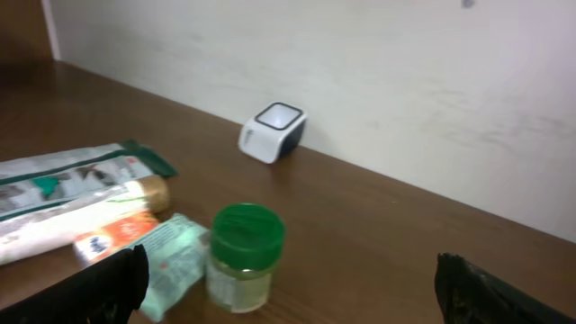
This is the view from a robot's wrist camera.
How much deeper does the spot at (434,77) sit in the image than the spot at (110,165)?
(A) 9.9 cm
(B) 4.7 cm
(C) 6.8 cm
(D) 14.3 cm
A
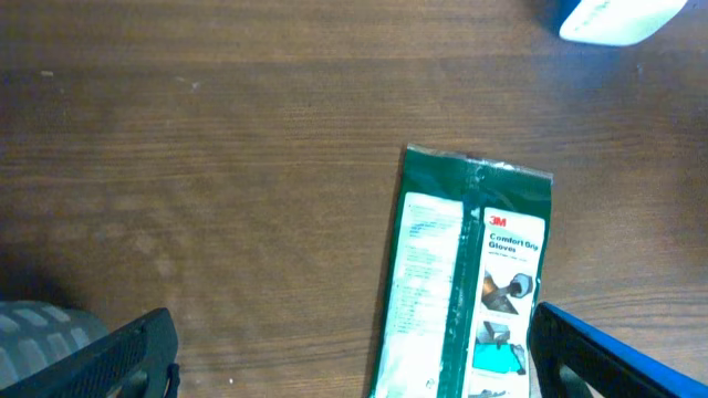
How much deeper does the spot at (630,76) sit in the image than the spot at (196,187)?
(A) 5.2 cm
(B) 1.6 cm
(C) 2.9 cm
A
